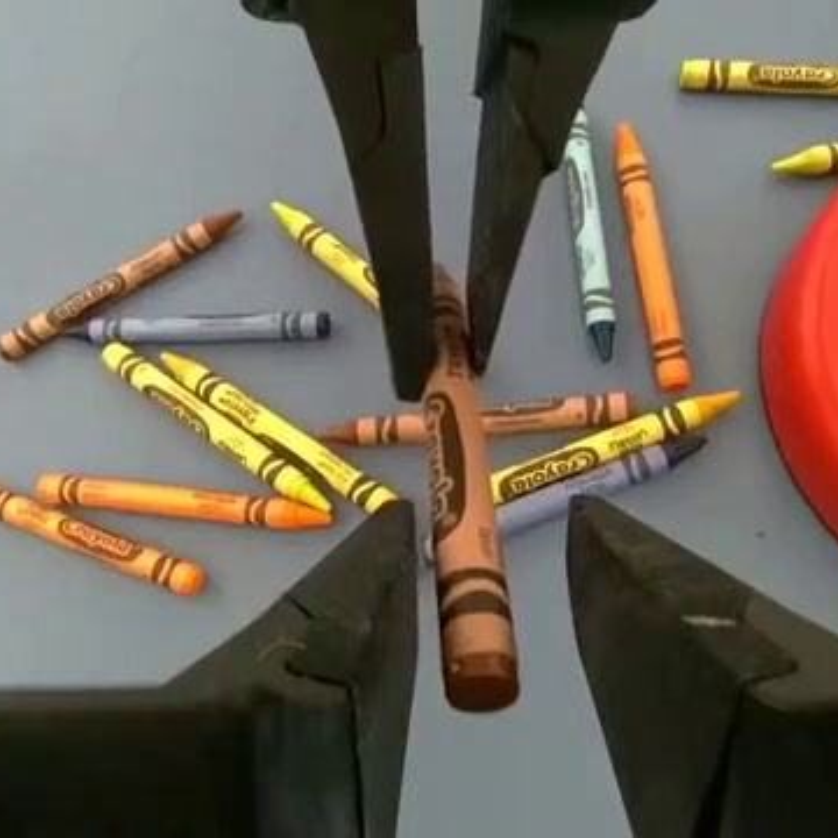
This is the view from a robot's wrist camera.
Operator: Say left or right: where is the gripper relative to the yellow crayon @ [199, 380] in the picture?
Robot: right
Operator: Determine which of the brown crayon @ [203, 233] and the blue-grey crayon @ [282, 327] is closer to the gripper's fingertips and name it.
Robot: the blue-grey crayon
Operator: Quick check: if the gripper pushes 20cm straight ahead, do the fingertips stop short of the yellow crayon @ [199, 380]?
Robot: no
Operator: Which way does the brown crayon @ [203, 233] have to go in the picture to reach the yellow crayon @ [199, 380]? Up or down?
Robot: down
